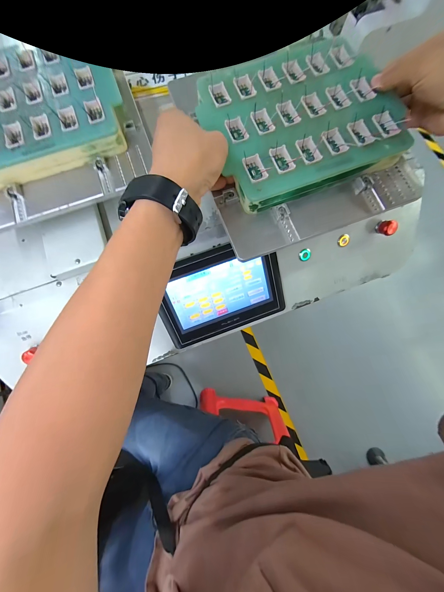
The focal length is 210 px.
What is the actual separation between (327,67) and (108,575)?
889mm

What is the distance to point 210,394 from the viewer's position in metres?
0.942

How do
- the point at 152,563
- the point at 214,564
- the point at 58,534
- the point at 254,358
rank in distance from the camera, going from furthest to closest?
the point at 254,358 > the point at 152,563 > the point at 214,564 > the point at 58,534

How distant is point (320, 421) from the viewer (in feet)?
3.614

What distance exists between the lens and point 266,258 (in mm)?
331

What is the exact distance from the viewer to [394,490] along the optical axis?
0.195m

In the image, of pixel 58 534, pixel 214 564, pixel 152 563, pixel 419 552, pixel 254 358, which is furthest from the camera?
pixel 254 358

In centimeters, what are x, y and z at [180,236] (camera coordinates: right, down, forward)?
(-3.4, -4.9, 17.7)

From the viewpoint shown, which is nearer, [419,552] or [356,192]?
[419,552]

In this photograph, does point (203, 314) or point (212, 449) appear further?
point (212, 449)

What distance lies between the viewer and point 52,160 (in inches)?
10.04

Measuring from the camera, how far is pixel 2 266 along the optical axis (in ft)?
0.995

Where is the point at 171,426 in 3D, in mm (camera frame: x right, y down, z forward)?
(-114, 298, 482)

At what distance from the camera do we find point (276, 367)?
1.230 meters

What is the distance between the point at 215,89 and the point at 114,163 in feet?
0.500

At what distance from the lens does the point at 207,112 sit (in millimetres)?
251

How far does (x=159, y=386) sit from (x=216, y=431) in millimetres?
470

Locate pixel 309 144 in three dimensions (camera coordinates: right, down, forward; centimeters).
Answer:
(9.9, -17.2, 24.3)

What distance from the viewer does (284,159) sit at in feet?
0.795

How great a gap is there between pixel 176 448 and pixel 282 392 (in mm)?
920

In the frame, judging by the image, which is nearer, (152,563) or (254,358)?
(152,563)

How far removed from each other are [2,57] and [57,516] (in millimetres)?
482

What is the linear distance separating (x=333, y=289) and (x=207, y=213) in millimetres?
262
